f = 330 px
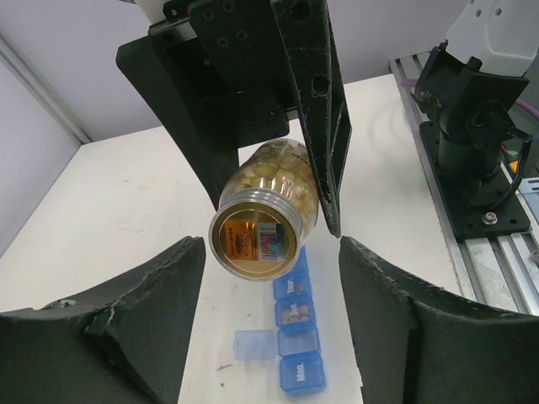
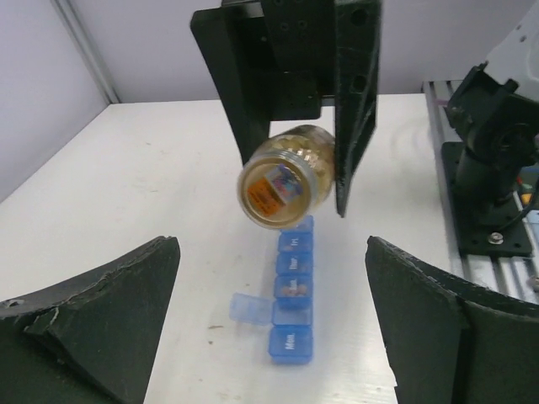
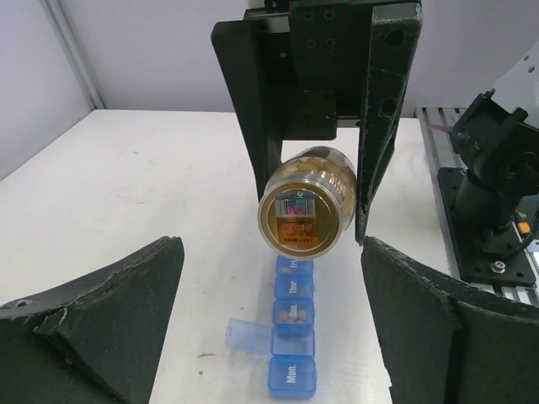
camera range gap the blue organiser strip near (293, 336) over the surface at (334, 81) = 10 cm
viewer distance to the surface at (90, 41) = 69 cm
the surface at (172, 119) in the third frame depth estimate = 68 cm
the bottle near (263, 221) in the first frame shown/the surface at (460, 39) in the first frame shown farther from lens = The surface at (460, 39) in the first frame shown
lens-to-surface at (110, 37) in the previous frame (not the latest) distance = 71 cm
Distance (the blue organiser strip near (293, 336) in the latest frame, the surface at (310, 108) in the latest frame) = 20 cm
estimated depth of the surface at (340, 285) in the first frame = 35 cm
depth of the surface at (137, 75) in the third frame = 72 cm
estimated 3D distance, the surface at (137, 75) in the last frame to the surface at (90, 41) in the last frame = 11 cm
